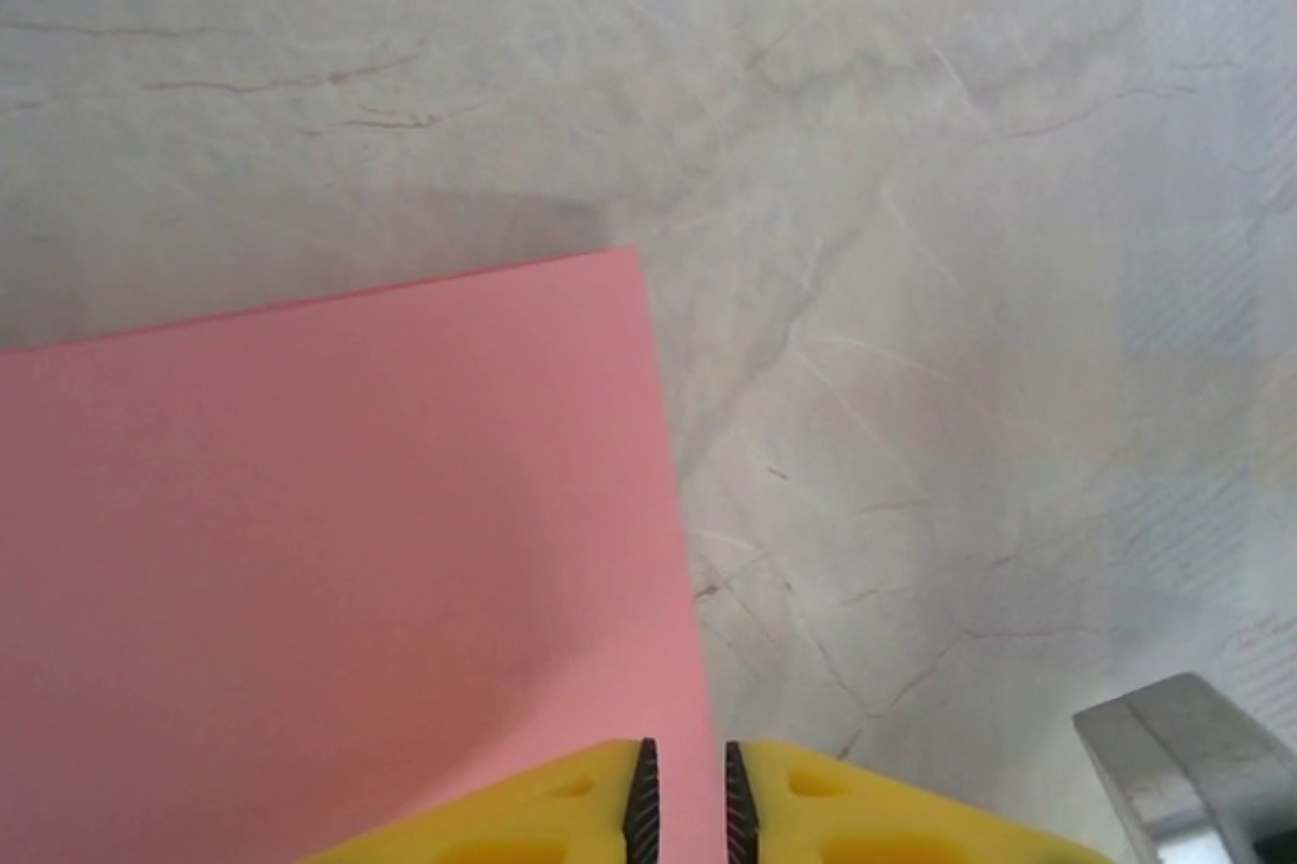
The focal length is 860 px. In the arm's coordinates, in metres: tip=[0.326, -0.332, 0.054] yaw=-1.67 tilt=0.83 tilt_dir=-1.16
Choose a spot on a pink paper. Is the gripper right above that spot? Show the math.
Pink paper: pixel (340, 556)
Going straight down, the gripper lands at: (538, 710)
Offset right in the image ≈ -0.026 m
Offset up in the image ≈ 0.025 m
Image right, in the arm's axes = (cos(yaw), sin(yaw)) = (cos(-1.67), sin(-1.67)) = (-0.099, -0.995)
Image up, in the arm's axes = (-sin(yaw), cos(yaw)) = (0.995, -0.099)
Move = offset right × image right + offset up × image up = -0.026 × (-0.099, -0.995) + 0.025 × (0.995, -0.099) = (0.027, 0.023) m
Target = tip + move = (0.326, -0.332) + (0.027, 0.023) = (0.353, -0.309) m
Distance to move = √(0.027² + 0.023²) = 0.035 m
Lined up (within 0.02 m)? 0.035 ≥ 0.02, so no
